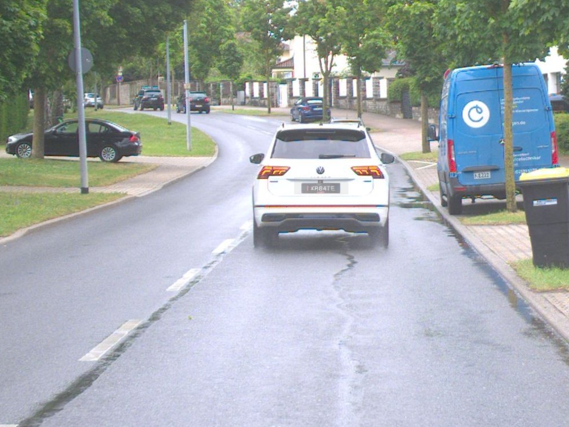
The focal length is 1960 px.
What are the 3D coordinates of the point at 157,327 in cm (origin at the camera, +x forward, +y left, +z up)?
(1595, 102, -92)

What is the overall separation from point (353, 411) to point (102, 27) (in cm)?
4022

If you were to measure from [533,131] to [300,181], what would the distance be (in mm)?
9886

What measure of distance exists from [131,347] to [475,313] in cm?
386

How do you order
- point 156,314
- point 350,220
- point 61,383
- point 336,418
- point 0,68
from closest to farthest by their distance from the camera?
point 336,418 < point 61,383 < point 156,314 < point 350,220 < point 0,68

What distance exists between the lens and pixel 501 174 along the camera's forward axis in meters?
33.8

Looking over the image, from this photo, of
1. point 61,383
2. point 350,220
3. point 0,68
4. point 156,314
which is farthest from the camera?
point 0,68

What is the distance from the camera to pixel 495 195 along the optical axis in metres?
34.2

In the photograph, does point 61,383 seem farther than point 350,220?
No

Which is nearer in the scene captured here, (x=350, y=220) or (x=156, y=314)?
(x=156, y=314)

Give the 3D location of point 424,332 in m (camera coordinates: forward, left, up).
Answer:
(15.54, -1.11, -0.94)

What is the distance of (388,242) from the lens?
2305cm

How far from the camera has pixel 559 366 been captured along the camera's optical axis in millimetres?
13396

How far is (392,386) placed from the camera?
39.7 feet

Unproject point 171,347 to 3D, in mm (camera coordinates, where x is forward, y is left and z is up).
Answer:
(14470, 826, -976)

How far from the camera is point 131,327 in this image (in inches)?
621

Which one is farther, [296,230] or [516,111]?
[516,111]

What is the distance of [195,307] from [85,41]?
34.0 m

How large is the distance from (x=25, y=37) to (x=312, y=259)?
56.9 ft

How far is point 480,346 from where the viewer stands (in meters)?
14.6

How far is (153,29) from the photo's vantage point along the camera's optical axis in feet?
196

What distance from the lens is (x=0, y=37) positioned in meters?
41.1

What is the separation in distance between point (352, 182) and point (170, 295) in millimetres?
6056
